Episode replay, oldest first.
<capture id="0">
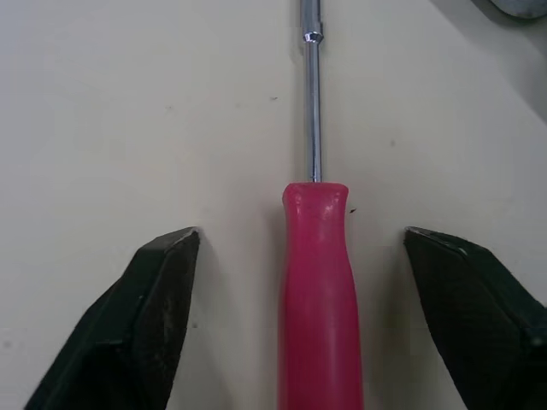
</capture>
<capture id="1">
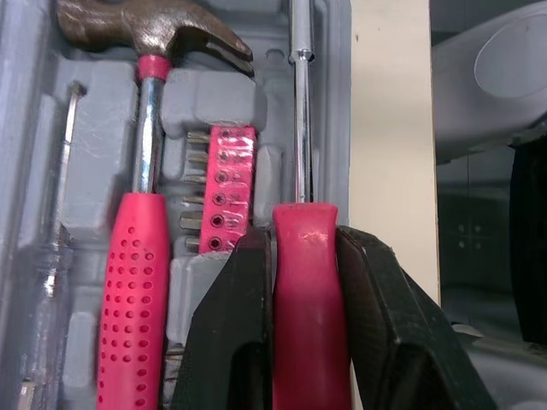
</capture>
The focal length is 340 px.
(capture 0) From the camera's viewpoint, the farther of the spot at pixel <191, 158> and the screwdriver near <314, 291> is the spot at pixel <191, 158>.
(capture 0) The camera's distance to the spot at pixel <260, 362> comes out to 9.6 centimetres.
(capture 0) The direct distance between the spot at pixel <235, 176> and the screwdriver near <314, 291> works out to 4.8 centimetres.
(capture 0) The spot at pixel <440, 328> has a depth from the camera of 8.2 centimetres.
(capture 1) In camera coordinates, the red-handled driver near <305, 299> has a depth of 8.1 centimetres.
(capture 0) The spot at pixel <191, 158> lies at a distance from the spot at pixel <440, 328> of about 8.9 centimetres.
